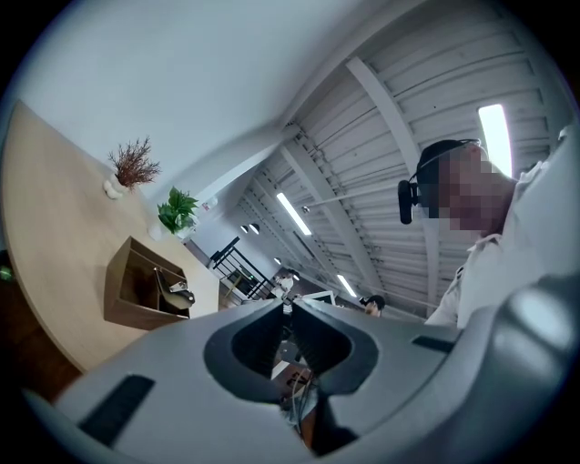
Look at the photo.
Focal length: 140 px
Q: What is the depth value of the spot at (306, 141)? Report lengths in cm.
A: approximately 202.9 centimeters
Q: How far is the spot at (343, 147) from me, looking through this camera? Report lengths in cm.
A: approximately 171.6 centimeters
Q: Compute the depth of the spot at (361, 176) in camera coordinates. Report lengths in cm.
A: approximately 185.8 centimeters
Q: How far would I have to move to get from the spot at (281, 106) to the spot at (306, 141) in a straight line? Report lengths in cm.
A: approximately 81.5 centimeters
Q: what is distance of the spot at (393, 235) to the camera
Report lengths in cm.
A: approximately 214.3 centimeters
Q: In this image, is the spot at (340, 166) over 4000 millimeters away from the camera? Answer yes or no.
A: no
